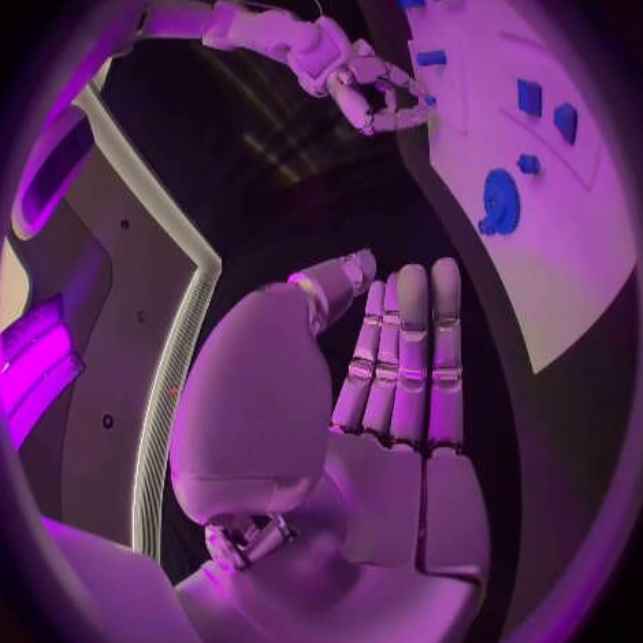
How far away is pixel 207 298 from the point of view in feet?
4.793

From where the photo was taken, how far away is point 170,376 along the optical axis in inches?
45.29

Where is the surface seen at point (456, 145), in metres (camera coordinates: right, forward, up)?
(0.209, 0.190, 0.219)

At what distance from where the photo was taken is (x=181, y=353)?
48.78 inches

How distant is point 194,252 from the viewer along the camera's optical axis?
1.449 m

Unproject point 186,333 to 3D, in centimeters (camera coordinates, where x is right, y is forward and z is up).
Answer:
(-112.3, 129.4, -7.5)

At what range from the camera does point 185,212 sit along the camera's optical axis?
141.0 cm

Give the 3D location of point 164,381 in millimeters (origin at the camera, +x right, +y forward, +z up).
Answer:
(-1242, 1117, -375)

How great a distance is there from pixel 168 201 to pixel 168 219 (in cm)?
16.2

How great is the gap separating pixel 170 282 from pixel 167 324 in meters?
0.298

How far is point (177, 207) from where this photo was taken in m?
1.327

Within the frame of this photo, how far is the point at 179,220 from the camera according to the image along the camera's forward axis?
1.346 meters

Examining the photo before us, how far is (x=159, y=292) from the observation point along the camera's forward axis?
46.35 inches

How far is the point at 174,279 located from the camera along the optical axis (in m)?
1.288
